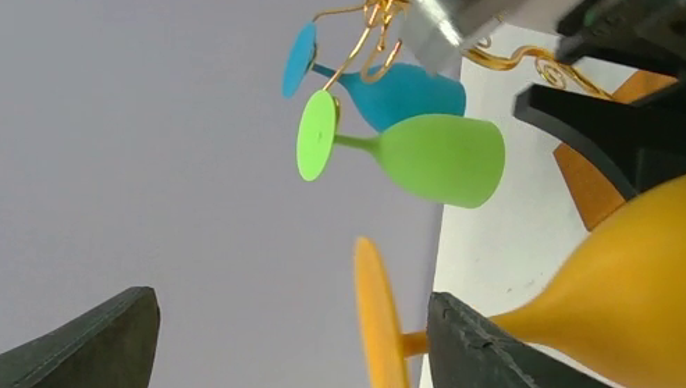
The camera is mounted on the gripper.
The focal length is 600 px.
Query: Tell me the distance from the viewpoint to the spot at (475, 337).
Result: 10.8 cm
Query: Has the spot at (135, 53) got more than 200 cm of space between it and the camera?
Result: No
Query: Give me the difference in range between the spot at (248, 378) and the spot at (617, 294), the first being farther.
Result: 52.8 cm
